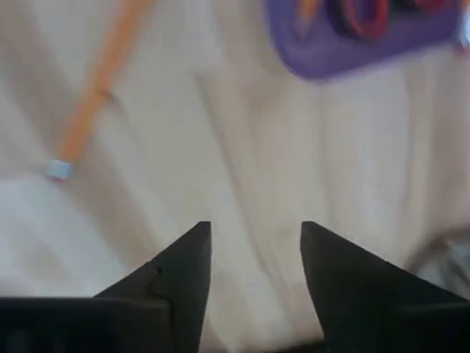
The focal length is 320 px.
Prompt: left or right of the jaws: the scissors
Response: right

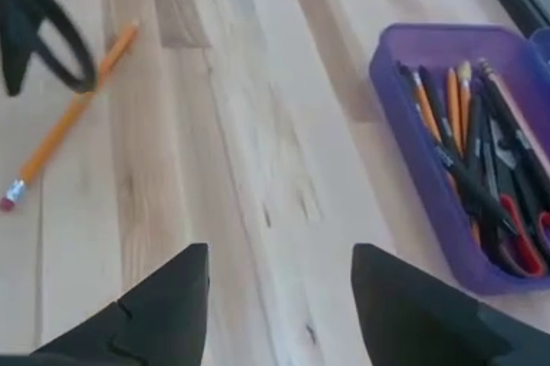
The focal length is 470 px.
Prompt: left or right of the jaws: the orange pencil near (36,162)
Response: left

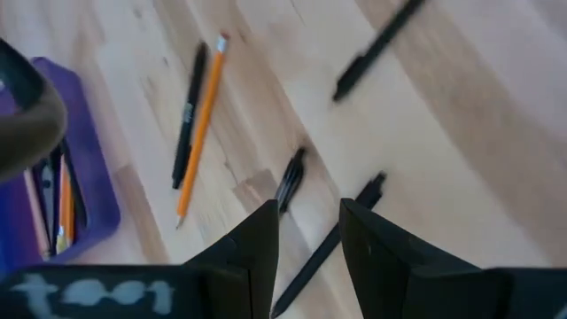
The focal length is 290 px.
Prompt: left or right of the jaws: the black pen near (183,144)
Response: left

